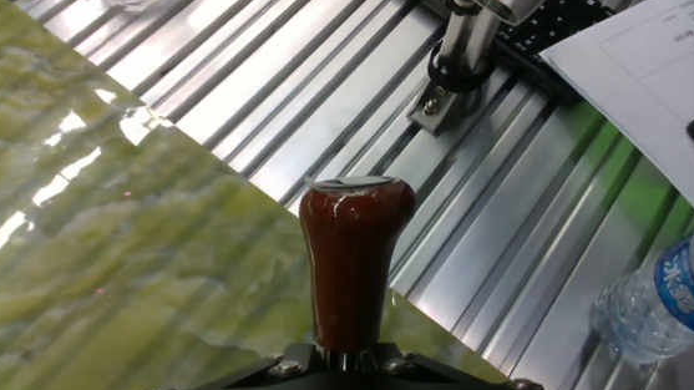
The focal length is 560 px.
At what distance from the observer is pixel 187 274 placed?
40.6cm

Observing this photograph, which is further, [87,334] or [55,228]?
[55,228]

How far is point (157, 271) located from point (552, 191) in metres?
0.310

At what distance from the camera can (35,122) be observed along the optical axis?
453mm

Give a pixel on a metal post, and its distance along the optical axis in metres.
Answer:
(462, 45), 0.416 metres

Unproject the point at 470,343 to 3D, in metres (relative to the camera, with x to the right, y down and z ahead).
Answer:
(0.087, 0.104, 0.396)

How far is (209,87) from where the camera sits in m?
0.478

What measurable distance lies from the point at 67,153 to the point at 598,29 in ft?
1.467

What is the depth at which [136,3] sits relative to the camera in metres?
0.506

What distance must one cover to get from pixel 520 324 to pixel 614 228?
115 mm

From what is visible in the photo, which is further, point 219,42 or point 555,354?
point 219,42

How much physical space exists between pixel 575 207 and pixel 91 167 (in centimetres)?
38.0

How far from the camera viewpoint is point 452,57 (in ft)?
1.423

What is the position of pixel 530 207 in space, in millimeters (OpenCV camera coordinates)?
(145, 10, 446)

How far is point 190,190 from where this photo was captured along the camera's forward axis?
17.11 inches

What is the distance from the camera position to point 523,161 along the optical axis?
464 millimetres

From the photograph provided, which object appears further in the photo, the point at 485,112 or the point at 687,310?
the point at 485,112

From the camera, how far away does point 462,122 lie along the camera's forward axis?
477mm
